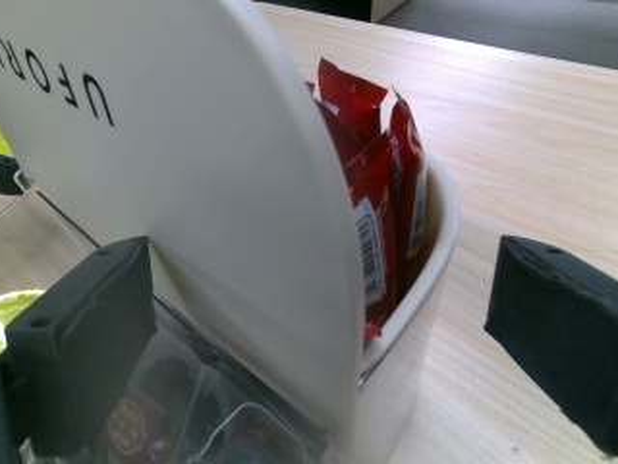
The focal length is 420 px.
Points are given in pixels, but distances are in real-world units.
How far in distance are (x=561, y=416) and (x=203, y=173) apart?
20.8cm

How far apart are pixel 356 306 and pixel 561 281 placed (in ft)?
0.12

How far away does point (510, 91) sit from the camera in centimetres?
35.9

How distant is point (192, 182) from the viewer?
0.07m

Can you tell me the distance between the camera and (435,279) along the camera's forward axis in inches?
3.89

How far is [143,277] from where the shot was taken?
0.09 meters

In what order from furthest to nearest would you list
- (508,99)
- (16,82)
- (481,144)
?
(508,99), (481,144), (16,82)

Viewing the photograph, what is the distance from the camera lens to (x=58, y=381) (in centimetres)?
6.0

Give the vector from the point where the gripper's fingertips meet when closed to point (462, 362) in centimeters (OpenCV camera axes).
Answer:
(7.6, 6.1, 10.7)

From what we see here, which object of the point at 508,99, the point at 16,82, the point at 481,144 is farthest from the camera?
the point at 508,99

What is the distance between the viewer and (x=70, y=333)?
0.201 ft

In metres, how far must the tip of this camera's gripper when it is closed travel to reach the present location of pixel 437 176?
0.04

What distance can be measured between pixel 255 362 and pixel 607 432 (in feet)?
0.22

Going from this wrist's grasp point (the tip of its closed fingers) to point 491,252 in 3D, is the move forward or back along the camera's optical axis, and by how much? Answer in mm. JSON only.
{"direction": "forward", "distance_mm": 148}

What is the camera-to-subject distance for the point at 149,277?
0.292 feet

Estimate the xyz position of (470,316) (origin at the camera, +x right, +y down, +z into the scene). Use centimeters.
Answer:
(8.8, 4.6, 23.6)

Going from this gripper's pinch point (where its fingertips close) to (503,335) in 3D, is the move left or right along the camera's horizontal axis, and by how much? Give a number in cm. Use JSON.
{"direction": "right", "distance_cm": 3.9}

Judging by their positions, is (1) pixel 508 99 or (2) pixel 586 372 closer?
(2) pixel 586 372

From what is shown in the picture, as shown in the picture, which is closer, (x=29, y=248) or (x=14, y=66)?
(x=14, y=66)

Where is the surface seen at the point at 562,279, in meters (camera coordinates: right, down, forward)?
(0.044, 0.008, 0.075)

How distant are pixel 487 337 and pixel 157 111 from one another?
0.21 m

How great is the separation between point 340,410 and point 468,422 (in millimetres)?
147

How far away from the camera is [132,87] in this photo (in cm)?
6.4

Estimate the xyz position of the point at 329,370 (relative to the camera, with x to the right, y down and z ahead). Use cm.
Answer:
(0.4, 2.6, 7.9)

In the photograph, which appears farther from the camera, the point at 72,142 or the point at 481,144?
the point at 481,144

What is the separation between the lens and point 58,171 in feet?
0.41

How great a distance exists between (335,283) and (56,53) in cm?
6.3
